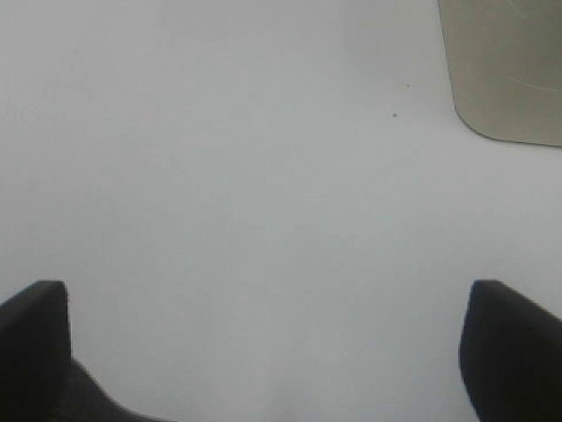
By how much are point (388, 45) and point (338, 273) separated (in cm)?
21.3

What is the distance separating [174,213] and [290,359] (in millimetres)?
118

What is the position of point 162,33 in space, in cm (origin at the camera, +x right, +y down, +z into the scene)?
(-9.5, -14.2, 44.9)

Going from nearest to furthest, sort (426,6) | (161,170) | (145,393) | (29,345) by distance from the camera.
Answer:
(29,345), (145,393), (161,170), (426,6)

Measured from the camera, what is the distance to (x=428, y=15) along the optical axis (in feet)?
1.61

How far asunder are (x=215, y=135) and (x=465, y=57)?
189mm

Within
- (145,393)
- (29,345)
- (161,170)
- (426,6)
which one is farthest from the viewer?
(426,6)

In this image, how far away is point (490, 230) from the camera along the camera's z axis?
1.275ft

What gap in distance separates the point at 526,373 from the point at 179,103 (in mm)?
354

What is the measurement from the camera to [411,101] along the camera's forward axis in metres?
0.44

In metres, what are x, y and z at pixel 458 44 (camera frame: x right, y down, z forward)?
(0.133, -0.125, 0.428)

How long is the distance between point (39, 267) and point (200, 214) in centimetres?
10.1

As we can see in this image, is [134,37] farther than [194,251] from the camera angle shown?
Yes

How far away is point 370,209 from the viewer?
1.270 feet

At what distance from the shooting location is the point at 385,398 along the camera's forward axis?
1.074 feet

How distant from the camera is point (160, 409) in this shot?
0.31 metres

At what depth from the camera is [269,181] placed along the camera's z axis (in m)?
0.39

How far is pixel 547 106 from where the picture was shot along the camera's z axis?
0.38 metres

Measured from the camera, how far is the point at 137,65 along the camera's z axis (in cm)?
43.0

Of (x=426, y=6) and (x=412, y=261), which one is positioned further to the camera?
(x=426, y=6)

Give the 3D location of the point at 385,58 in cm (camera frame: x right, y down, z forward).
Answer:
(8.5, -12.3, 46.0)

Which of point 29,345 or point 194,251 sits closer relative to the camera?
point 29,345

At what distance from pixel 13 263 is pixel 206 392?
0.14 m
